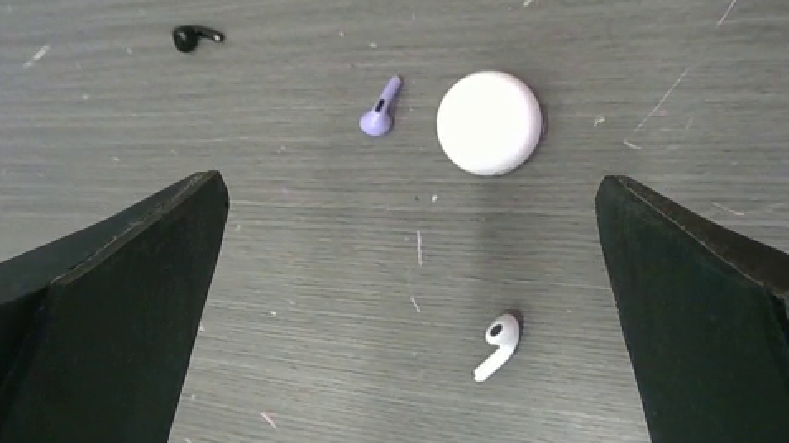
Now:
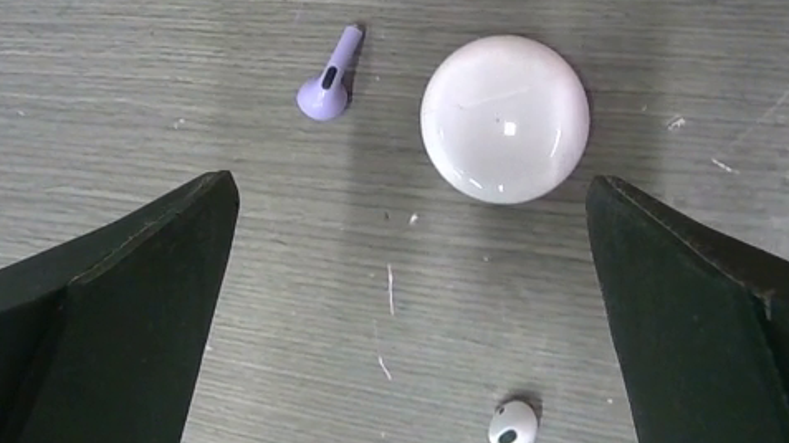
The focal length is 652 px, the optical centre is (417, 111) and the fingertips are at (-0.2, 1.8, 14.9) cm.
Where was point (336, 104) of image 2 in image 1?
[383, 125]
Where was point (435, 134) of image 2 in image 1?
[445, 136]
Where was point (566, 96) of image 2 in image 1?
[527, 106]
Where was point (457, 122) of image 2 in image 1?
[459, 126]
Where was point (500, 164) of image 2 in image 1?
[487, 151]
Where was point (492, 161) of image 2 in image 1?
[481, 149]
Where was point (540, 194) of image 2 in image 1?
[512, 168]
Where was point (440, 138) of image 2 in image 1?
[448, 137]
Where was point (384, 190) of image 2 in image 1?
[415, 181]
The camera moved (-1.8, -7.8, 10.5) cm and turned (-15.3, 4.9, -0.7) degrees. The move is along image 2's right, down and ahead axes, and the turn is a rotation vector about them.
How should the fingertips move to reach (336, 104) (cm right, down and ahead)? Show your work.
In image 1: (383, 125)
Lens distortion: small
With the camera's turn undone = (383, 125) rotated by (15.3, -4.9, 0.7) degrees = (325, -54)
Shift in y = -54 − 104 = -158 px
Pixels from centre = -54 − 111 = -165 px
Depth = (focal length × move down − pixels from centre × move ahead) ÷ shift = (652 × (-7.8) − (-165) × 10.5) ÷ (-158) = (-5085.6 − (-1732.5)) ÷ (-158) = -3353.1 ÷ (-158) = 21.2 cm
Right of the camera = (x − centre x) × depth ÷ focal length = (336 − 417) × 21.2 ÷ 652 = -2.6 cm
Down from the camera = (y − centre y) × depth ÷ focal length = (104 − 111) × 21.2 ÷ 652 = -0.2 cm
Offset = (right, down, depth) − fingertips = (-2.6, -0.2, 21.2) − (-0.2, 1.8, 14.9) = (-2.4, -2.0, 6.3) cm
Is that point where the fingertips would close? no
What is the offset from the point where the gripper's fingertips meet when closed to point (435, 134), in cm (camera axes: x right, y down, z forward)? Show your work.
In image 1: (445, 136)
Lens distortion: small
With the camera's turn undone = (445, 136) rotated by (15.3, -4.9, 0.7) degrees = (390, -41)
Shift in y = -41 − 134 = -175 px
Pixels from centre = -41 − 111 = -152 px
Depth = (focal length × move down − pixels from centre × move ahead) ÷ shift = (652 × (-7.8) − (-152) × 10.5) ÷ (-175) = (-5085.6 − (-1596)) ÷ (-175) = -3489.6 ÷ (-175) = 19.9 cm
Right of the camera = (x − centre x) × depth ÷ focal length = (435 − 417) × 19.9 ÷ 652 = 0.5 cm
Down from the camera = (y − centre y) × depth ÷ focal length = (134 − 111) × 19.9 ÷ 652 = 0.7 cm
Offset = (right, down, depth) − fingertips = (0.5, 0.7, 19.9) − (-0.2, 1.8, 14.9) = (0.7, -1.1, 5.0) cm
Is that point where the fingertips would close? no
